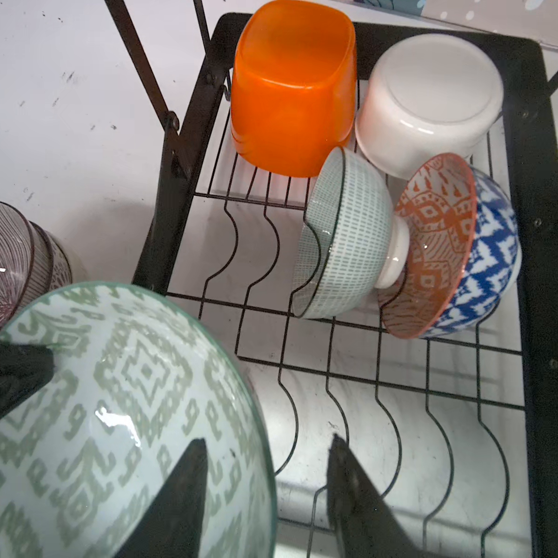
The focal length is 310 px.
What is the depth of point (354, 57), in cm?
23.7
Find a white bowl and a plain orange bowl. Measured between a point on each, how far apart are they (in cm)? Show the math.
White bowl: at (431, 107), depth ≈ 23.6 cm
Plain orange bowl: at (294, 59), depth ≈ 22.4 cm
Offset across the image ≈ 10.7 cm
Depth offset = 23.6 - 22.4 = 1.2 cm
Distance = √(offset across the image² + depth offset²) = √(10.7² + 1.2²) = 10.8 cm
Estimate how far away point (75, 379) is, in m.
0.137
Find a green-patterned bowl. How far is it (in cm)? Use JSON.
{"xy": [59, 479], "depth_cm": 13.3}
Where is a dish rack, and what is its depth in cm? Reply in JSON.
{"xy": [493, 506], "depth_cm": 21.8}
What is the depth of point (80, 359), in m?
0.135
